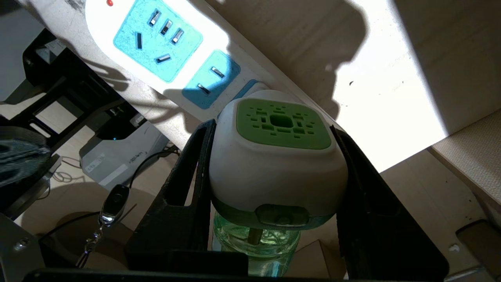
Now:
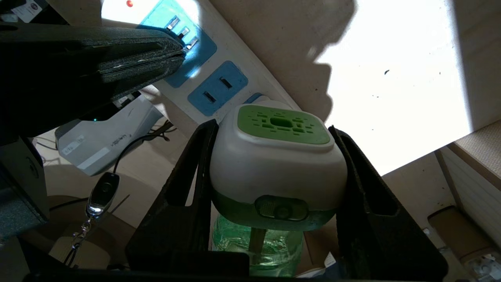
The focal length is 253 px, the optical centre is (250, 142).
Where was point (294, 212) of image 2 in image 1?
on the gripper
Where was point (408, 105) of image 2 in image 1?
[377, 112]
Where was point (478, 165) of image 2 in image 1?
[451, 166]
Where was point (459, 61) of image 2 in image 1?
[420, 70]
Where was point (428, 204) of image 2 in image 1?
[454, 218]
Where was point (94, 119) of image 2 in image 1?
[114, 138]
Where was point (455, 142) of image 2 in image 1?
[431, 146]
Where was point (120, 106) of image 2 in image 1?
[137, 125]
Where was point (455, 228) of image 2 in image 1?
[488, 244]
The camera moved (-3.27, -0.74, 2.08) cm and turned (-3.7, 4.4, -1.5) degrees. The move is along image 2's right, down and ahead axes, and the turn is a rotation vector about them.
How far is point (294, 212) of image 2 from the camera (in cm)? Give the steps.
In image 1: it moves with the camera, so can't triangulate
Estimated depth ≈ 8.4 cm
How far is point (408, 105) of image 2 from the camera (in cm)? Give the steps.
In image 1: (377, 112)
Lens distortion: small
Without the rotation = (377, 112) rotated by (3.7, -4.4, 1.5) degrees = (355, 100)
Parallax in x = 355 - 408 = -53 px
Pixels from centre = 355 - 250 = 105 px
Depth = (focal length · move right - pixels from centre · move ahead) / parallax = (253 · (-3.27) - 105 · 2.08) / (-53) = (-827.31 - 218.4) / (-53) = -1045.71 / (-53) = 19.7 cm
